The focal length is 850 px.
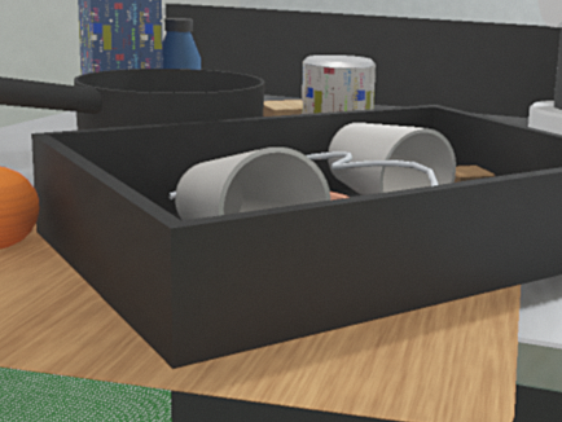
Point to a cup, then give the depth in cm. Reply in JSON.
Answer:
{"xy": [380, 149], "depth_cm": 66.8}

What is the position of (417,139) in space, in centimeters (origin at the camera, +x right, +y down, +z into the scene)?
(11.4, -6.0, 70.7)

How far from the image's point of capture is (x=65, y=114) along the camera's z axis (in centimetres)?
114.5

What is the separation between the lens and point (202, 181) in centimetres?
54.8

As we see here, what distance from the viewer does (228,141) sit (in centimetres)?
71.1

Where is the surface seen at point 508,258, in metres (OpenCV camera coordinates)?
(0.149, 0.031, 0.550)

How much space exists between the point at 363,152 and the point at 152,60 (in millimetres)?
305

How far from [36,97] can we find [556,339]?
434 millimetres

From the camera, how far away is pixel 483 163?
0.759 meters

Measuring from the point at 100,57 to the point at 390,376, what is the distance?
54.9 centimetres

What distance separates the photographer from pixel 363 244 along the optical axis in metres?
0.486

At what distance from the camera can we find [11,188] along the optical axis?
60.0 centimetres

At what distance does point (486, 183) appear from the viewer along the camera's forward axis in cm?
52.3

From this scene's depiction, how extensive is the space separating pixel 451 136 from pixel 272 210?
380 millimetres

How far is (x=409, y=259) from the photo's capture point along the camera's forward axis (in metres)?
0.507
